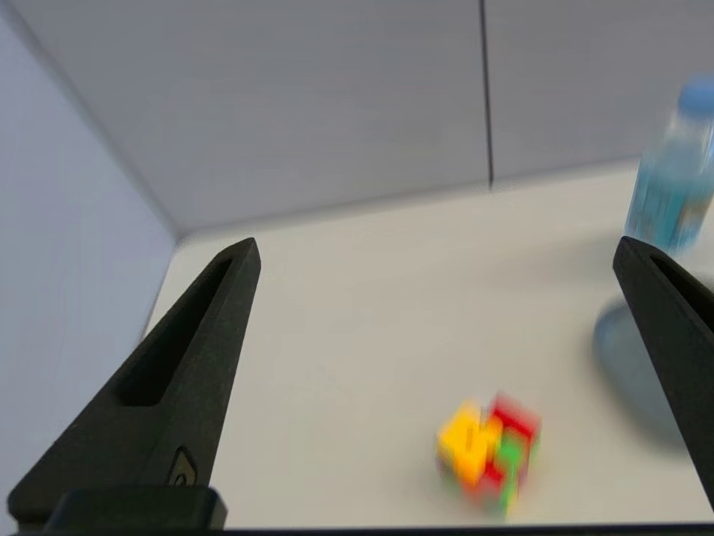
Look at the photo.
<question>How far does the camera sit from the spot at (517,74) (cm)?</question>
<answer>About 47.1 cm.</answer>
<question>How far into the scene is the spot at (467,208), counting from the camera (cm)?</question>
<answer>It's 56.8 cm away.</answer>
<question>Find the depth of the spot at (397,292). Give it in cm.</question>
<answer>Close to 50.8 cm.</answer>
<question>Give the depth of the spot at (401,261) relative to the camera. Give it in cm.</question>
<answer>About 53.7 cm.</answer>
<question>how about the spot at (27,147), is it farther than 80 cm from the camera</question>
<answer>No.</answer>
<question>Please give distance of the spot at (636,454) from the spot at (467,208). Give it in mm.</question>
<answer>Roughly 321 mm in a straight line.</answer>
